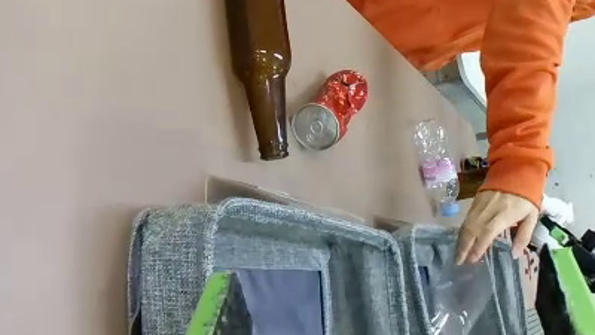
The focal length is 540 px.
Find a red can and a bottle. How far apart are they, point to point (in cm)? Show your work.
Red can: at (322, 121), depth ≈ 53.7 cm
Bottle: at (259, 40), depth ≈ 46.3 cm
Offset across the image ≈ 8.5 cm
Depth offset = 53.7 - 46.3 = 7.4 cm
Straight-line distance = √(offset across the image² + depth offset²) = √(8.5² + 7.4²) = 11.3 cm
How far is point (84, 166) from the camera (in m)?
0.309
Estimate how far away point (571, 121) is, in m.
3.748
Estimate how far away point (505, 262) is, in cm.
111.3
